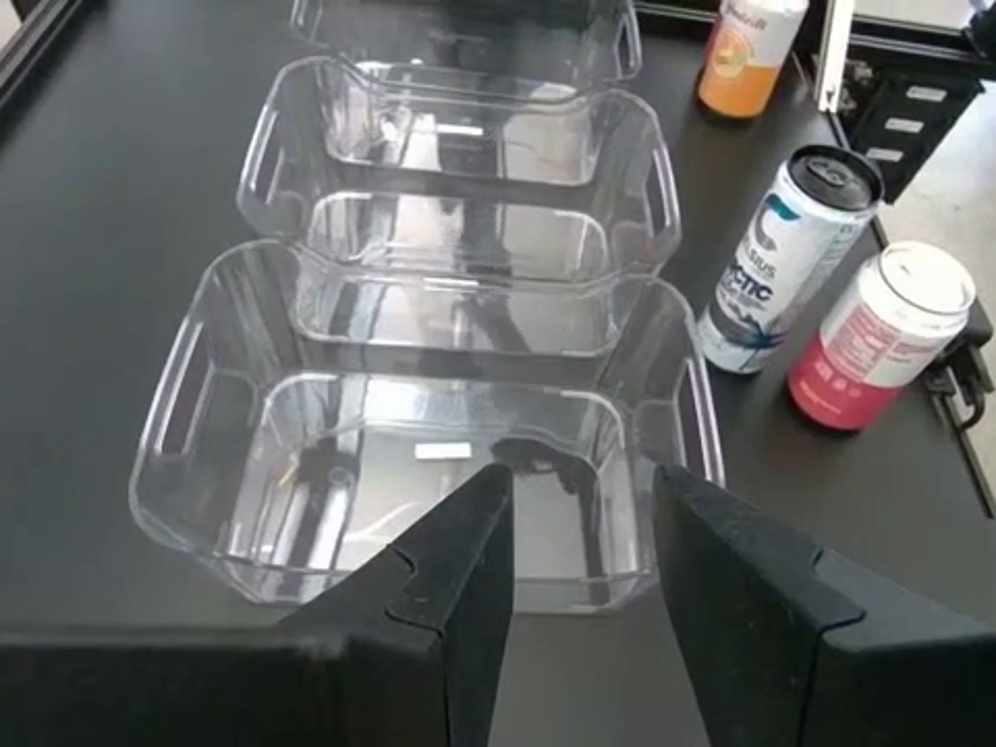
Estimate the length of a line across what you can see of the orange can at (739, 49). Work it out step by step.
Real size ~ 6.8 cm
Endpoints: (712, 40), (783, 64)
Apparent size = sqrt((783 - 712)**2 + (64 - 40)**2) = 75 px
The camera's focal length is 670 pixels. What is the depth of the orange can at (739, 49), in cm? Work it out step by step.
Depth = focal length * real size / apparent size = 670 * 6.8 / 75 = 60.7 cm
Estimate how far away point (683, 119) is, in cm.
63.9
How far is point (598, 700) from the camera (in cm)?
34.0
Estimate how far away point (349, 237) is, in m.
0.489
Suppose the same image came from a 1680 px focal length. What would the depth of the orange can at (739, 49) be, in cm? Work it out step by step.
Depth = focal length * real size / apparent size = 1680 * 6.8 / 75 = 152.3 cm
